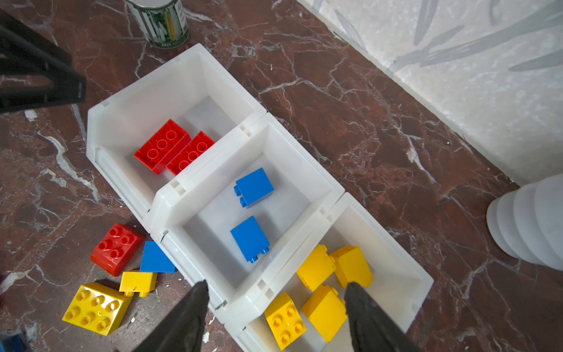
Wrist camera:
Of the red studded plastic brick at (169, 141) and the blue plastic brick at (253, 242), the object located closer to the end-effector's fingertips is the blue plastic brick.
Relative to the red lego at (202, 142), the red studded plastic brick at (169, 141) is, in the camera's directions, 45 millimeters to the left, 2 millimeters up and 0 millimeters back.
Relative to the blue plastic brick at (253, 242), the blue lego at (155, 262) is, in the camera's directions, 112 millimeters to the left, 20 millimeters down and 2 millimeters back.
